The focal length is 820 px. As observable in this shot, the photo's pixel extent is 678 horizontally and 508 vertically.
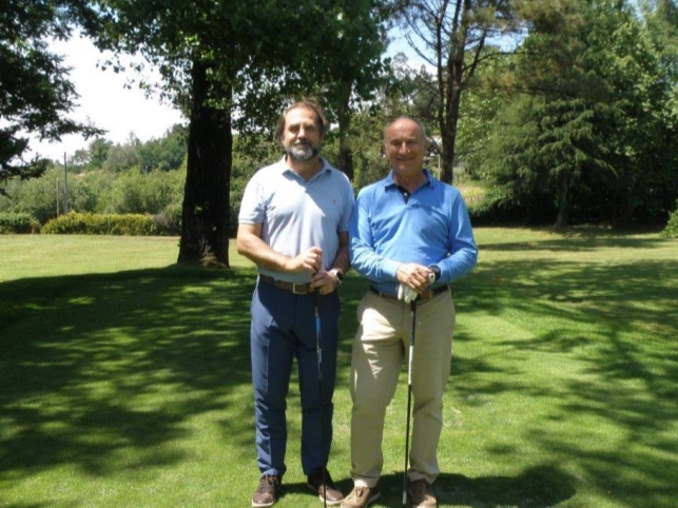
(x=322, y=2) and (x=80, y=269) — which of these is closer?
(x=322, y=2)

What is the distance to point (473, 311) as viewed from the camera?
1062 cm

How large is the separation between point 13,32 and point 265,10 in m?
5.46

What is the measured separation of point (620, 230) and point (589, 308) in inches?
1225

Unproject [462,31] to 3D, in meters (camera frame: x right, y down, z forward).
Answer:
(4.38, -7.92, 29.00)

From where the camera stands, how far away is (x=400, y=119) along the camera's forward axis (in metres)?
4.13

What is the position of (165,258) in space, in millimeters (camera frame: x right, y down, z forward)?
(-6196, 169, 29130)

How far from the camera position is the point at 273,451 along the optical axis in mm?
4337

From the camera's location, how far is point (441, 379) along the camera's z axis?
4.19 metres

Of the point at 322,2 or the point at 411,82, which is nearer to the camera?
the point at 322,2

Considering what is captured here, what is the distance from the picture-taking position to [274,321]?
167 inches

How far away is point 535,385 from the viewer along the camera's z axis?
6729mm

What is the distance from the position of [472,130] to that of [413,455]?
172 ft

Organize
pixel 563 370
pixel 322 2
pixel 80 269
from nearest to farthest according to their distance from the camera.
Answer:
pixel 563 370
pixel 322 2
pixel 80 269

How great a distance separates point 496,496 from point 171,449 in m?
2.08

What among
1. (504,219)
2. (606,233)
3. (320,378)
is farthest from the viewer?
(504,219)

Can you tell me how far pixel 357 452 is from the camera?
4.22 meters

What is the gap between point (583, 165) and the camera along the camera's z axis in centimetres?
4077

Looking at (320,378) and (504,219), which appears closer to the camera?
(320,378)

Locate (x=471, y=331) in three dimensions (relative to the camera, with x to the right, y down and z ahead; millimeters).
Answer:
(1497, 873, 9206)

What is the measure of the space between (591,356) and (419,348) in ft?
14.4

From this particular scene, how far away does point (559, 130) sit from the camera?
3987 cm

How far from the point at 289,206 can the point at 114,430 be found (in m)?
2.45
